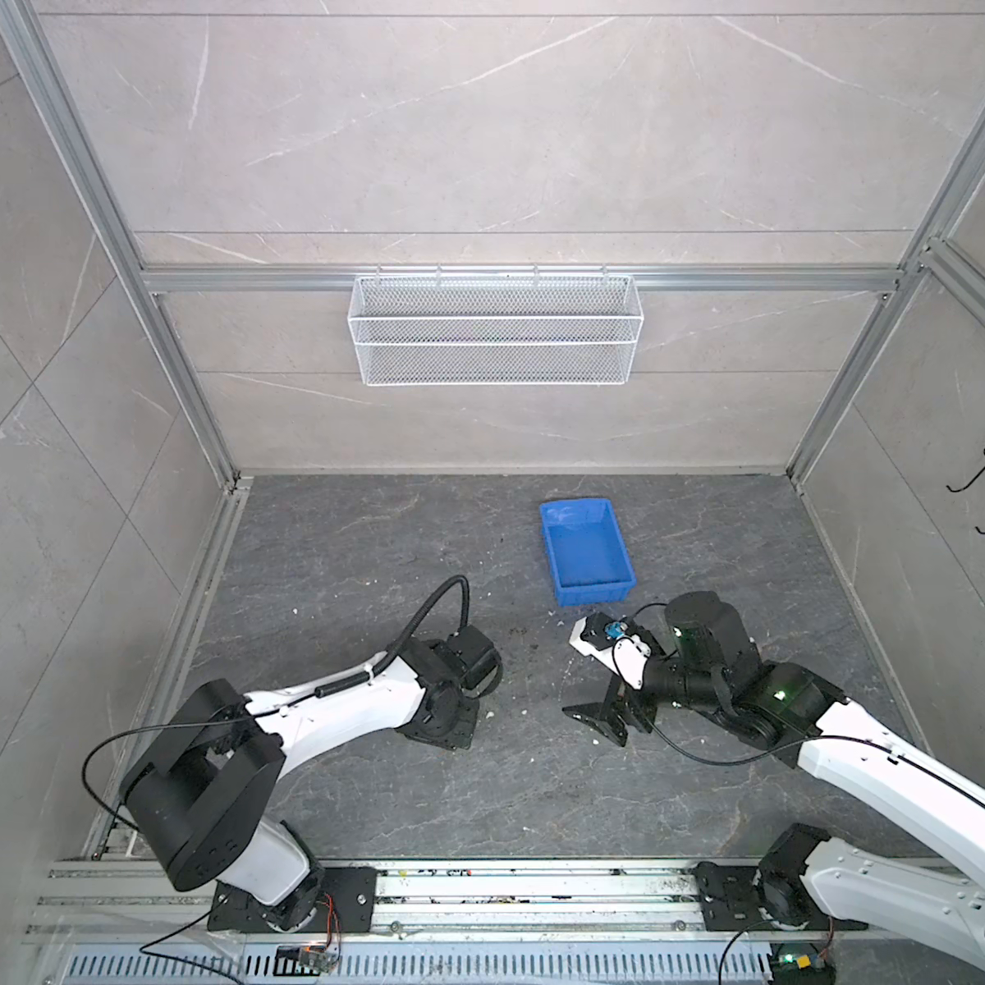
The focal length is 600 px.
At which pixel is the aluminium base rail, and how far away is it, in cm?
(382, 918), 73.1 cm
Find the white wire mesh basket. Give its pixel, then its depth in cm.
(583, 334), 90.5 cm
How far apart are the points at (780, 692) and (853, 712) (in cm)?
5.9
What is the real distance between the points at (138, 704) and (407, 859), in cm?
51.9
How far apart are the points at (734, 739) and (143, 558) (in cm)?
99.1
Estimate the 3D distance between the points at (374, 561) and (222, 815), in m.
0.682
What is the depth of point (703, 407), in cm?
115.2
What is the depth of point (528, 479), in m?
1.225
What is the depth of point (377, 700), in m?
0.557
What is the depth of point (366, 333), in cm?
91.0
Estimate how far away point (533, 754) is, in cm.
87.4
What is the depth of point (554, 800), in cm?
82.9
